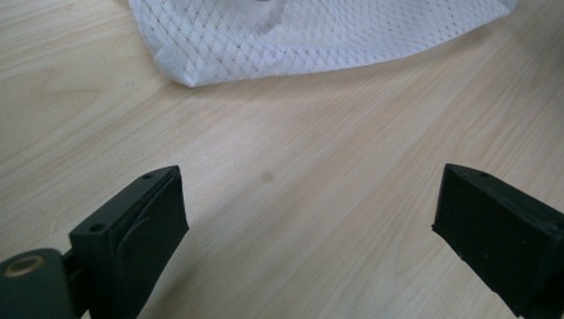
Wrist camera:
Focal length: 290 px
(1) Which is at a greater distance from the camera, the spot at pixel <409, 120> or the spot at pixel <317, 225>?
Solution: spot at pixel <409, 120>
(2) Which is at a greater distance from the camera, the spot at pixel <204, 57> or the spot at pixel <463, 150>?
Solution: spot at pixel <463, 150>
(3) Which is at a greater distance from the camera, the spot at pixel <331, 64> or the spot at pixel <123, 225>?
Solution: spot at pixel <331, 64>
